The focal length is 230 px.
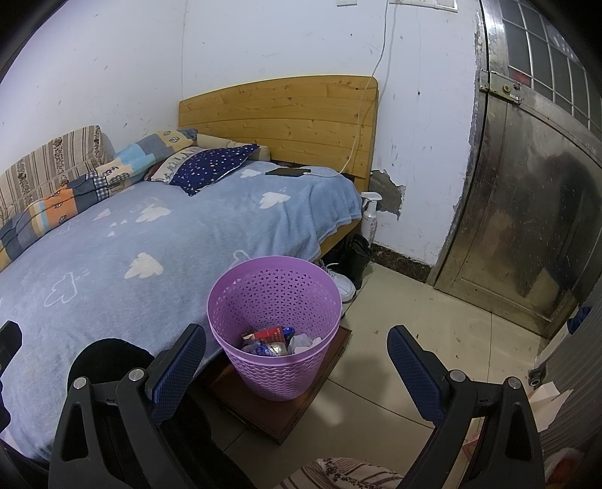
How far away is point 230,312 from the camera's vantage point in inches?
16.07

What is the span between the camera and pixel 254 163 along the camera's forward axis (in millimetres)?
880

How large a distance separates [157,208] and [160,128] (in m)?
0.984

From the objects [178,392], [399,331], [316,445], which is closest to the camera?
[178,392]

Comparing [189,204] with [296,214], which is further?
[189,204]

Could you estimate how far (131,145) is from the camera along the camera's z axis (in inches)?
32.97

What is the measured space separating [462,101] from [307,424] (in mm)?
1047

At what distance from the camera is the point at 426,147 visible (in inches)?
24.84

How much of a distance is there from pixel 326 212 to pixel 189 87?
132.6 centimetres

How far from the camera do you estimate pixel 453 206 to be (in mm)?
676

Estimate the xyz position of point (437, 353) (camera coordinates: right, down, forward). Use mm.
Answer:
(469, 311, 615)

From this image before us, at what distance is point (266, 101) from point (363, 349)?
1028 millimetres

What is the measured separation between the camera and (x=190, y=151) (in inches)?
36.15

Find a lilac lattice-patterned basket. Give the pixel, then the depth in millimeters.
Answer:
(276, 331), 472 millimeters

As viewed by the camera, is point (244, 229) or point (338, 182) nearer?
point (244, 229)

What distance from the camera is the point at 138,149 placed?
82.9 centimetres

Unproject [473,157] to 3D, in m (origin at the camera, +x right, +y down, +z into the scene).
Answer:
(0.587, -0.338, 0.536)

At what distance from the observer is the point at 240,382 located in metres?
0.467
